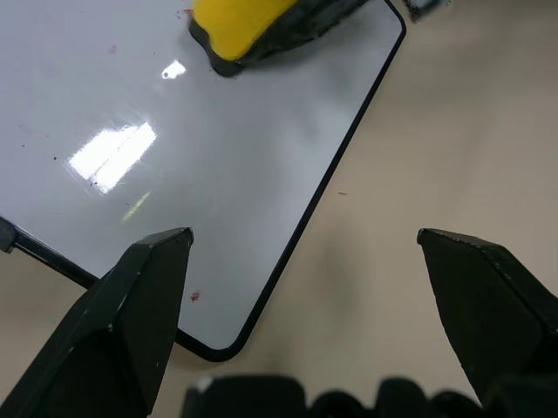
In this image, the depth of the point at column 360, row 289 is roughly 165 mm.
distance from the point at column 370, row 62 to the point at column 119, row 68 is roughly 164 mm
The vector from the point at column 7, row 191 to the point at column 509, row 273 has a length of 151 mm.
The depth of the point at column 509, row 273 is 69 mm.
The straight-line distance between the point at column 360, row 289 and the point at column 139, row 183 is 111 mm.
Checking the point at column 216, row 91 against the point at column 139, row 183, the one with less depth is the point at column 139, row 183.
